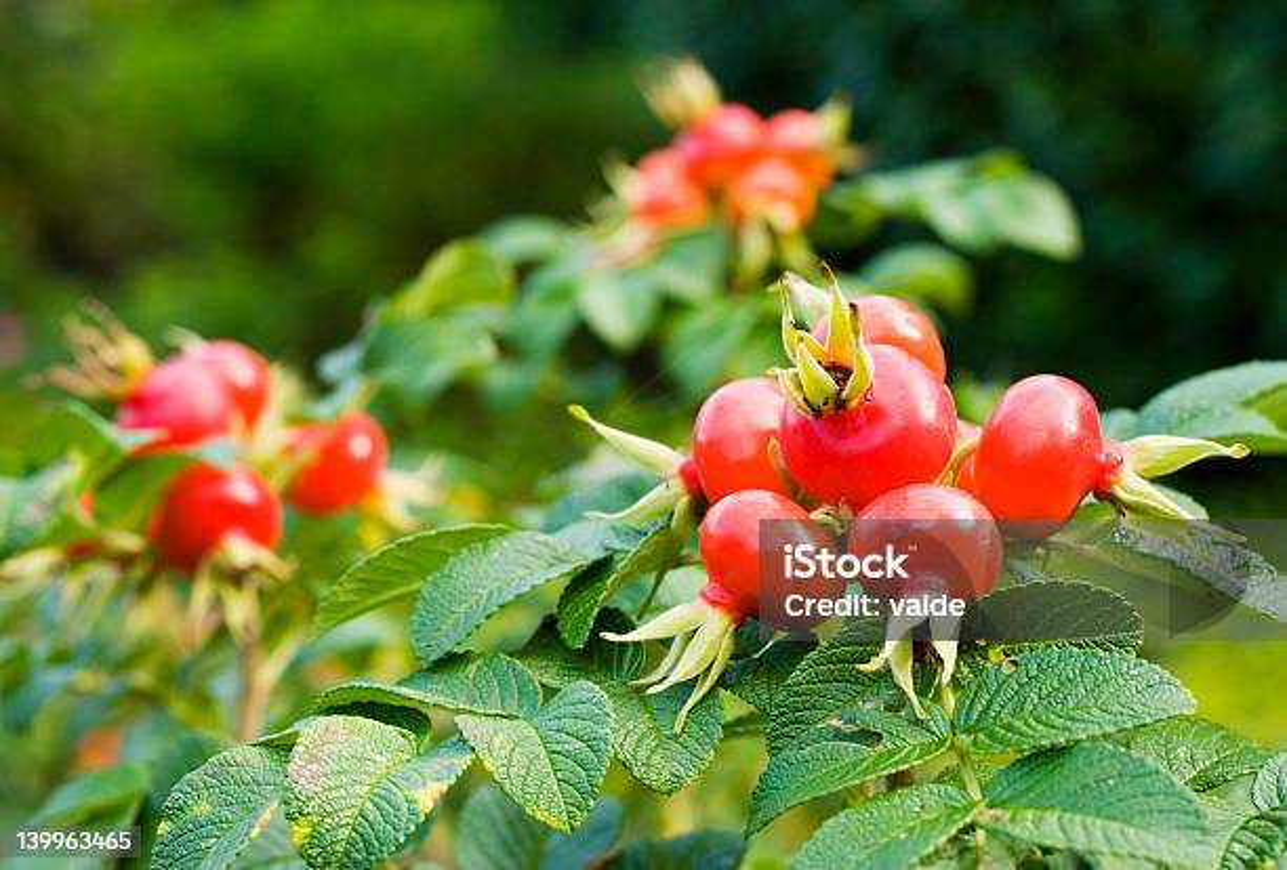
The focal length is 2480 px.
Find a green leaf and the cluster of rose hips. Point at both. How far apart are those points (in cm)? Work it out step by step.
Green leaf: at (1063, 698), depth ~ 32.5 cm
Cluster of rose hips: at (880, 471), depth ~ 34.6 cm
Offset in the image plane ~ 3.7 cm
Depth offset = 34.6 - 32.5 = 2.1 cm
Distance = sqrt(offset in the image plane**2 + depth offset**2) = sqrt(3.7**2 + 2.1**2) = 4.3 cm
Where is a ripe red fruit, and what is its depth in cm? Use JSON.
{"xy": [873, 436], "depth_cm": 34.4}
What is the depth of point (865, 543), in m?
0.34
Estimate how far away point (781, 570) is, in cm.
34.6
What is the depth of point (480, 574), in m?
0.37
